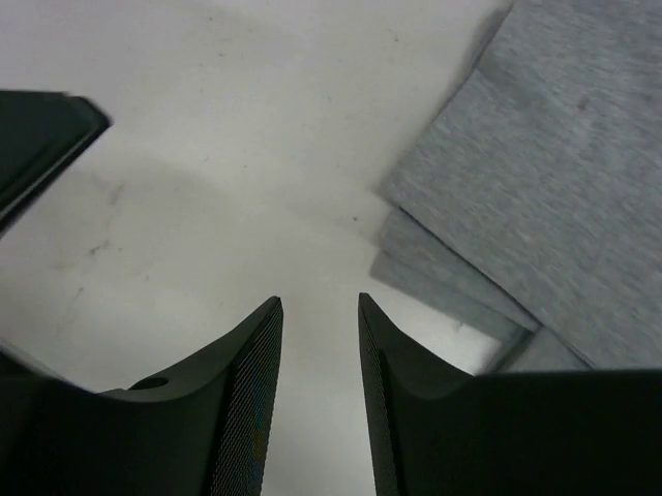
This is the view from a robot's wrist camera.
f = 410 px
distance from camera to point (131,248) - 30 centimetres
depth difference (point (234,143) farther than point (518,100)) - 7 centimetres
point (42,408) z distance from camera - 4 centimetres
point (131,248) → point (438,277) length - 22 centimetres
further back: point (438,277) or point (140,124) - point (140,124)
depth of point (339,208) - 25 centimetres
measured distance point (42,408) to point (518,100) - 22 centimetres
